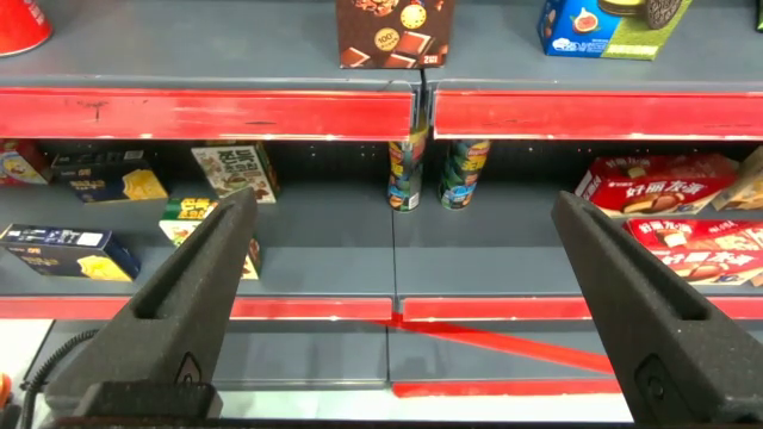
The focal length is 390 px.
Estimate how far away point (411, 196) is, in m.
0.681
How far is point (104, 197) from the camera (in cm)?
73.1
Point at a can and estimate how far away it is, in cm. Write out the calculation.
Location: (467, 150)
Opposite edges: (445, 168), (477, 177)
Apparent size = sqrt((477 - 445)^2 + (177 - 168)^2) = 33 px
Real size ≈ 5.6 cm
Depth = focal length * real size / apparent size = 390 * 5.6 / 33 = 66.2 cm
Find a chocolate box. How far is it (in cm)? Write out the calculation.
Location: (394, 30)
Opposite edges: (339, 34), (448, 34)
Apparent size = 448 - 339 = 109 px
Real size ≈ 8.8 cm
Depth = focal length * real size / apparent size = 390 * 8.8 / 109 = 31.5 cm
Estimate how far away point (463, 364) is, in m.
0.903
